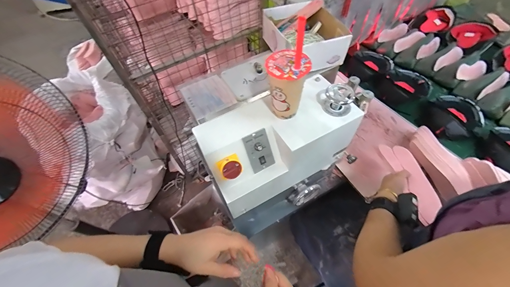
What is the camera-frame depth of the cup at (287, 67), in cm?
45.7
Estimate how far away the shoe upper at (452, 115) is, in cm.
86.6
